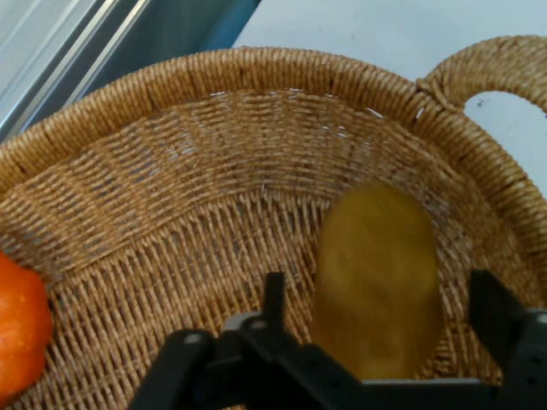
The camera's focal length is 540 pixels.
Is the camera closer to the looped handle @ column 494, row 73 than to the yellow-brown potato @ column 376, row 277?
yep
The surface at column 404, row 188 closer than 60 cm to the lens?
yep
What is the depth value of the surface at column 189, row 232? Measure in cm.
30
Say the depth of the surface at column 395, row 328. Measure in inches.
9
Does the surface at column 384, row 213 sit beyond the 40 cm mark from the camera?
nope
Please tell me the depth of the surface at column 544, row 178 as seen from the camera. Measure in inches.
12
